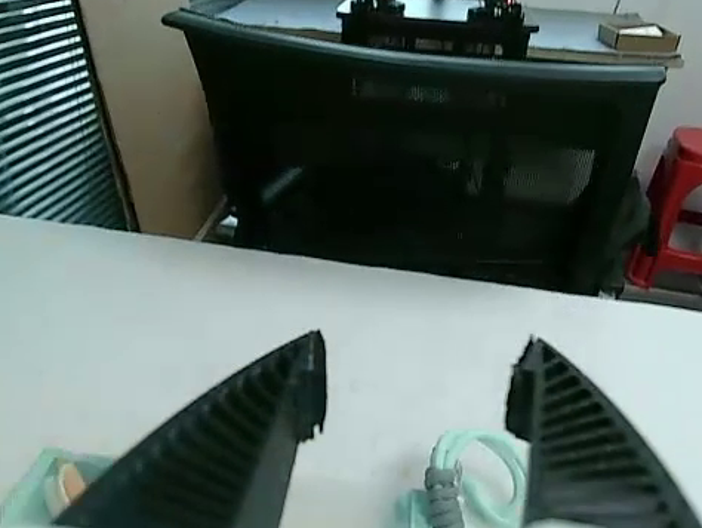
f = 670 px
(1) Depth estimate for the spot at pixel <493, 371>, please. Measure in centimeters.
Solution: 47.4 centimeters
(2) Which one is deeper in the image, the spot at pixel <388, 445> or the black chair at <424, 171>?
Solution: the black chair at <424, 171>
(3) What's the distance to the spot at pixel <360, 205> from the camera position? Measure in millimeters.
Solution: 734 millimeters
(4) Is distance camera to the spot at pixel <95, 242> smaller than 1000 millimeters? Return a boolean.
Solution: true
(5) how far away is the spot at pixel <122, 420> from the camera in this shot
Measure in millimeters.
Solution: 426 millimeters
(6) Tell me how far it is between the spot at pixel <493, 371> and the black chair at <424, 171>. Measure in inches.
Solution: 10.4 inches
